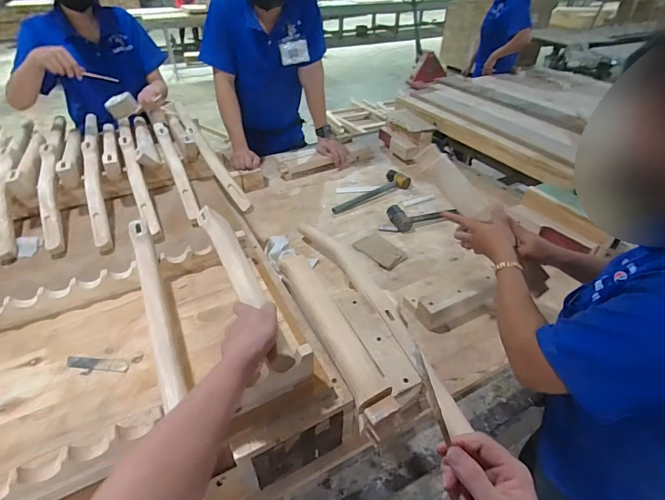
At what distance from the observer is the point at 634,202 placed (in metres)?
0.488

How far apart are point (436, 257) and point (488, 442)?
0.736 meters

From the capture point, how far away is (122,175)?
97.5 cm

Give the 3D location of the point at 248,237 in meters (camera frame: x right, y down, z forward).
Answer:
(-0.201, -0.029, 0.894)

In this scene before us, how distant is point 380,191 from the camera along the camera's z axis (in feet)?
4.293

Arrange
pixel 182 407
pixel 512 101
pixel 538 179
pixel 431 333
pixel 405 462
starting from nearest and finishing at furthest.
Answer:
1. pixel 182 407
2. pixel 405 462
3. pixel 431 333
4. pixel 538 179
5. pixel 512 101

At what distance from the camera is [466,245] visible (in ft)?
2.484

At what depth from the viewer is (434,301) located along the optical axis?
838 mm

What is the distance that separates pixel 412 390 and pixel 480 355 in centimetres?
19.4

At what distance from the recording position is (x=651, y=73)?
46.9cm

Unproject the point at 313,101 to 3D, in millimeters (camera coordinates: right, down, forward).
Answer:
(-71, -553, 1387)

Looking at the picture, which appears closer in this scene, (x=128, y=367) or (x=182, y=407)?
(x=182, y=407)

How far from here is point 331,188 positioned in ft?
4.461

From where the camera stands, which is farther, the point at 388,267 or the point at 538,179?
the point at 538,179

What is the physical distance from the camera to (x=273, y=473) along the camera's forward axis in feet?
1.926

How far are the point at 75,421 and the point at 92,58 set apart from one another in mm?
1238

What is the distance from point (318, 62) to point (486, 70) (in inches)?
56.36

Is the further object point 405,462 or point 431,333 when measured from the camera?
point 431,333

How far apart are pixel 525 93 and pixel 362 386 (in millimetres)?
1874

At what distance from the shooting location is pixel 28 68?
106.7 centimetres

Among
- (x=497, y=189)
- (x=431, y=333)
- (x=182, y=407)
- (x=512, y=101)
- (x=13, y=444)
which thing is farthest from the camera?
(x=512, y=101)

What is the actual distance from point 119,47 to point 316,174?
0.799 meters

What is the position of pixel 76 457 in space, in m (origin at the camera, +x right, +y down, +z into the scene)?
(-0.301, 0.243, 0.436)
